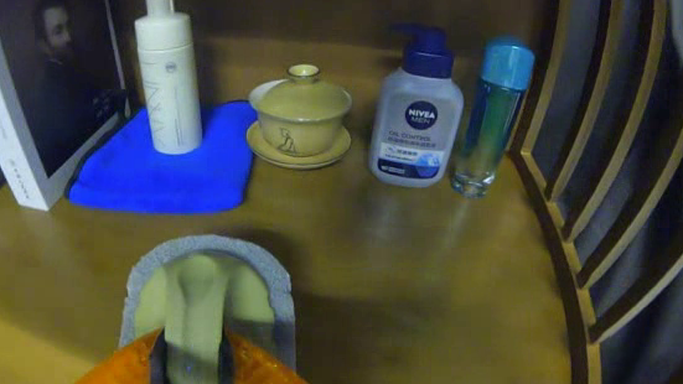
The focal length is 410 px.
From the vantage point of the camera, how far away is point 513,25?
1.041ft

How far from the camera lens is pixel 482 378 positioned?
0.201 meters

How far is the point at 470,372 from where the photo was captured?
20.5cm

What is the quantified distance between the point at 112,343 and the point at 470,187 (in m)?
0.289

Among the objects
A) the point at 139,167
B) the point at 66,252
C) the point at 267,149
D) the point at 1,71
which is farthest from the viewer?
the point at 267,149

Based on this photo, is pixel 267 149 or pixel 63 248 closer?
pixel 63 248

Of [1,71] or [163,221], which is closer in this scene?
[1,71]

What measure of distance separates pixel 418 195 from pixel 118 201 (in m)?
0.233

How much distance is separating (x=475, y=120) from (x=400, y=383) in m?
0.211

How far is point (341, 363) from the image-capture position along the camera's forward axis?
203 mm

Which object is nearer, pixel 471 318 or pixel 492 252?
pixel 471 318

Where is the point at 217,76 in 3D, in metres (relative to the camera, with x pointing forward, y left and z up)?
(0.374, 0.118, 0.133)

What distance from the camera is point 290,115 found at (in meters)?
0.293

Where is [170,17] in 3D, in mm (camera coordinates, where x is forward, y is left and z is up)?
(251, 116, 147)

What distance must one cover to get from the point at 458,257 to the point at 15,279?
11.98 inches

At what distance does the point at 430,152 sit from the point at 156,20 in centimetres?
23.3

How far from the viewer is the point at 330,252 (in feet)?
0.877

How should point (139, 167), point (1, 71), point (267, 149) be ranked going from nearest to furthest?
point (1, 71), point (139, 167), point (267, 149)

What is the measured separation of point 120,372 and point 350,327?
5.78 inches

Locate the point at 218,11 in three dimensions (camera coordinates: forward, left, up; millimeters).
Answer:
(330, 102, 193)

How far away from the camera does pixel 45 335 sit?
176 millimetres

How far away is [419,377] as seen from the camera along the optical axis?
20.1cm

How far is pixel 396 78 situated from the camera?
28.0cm
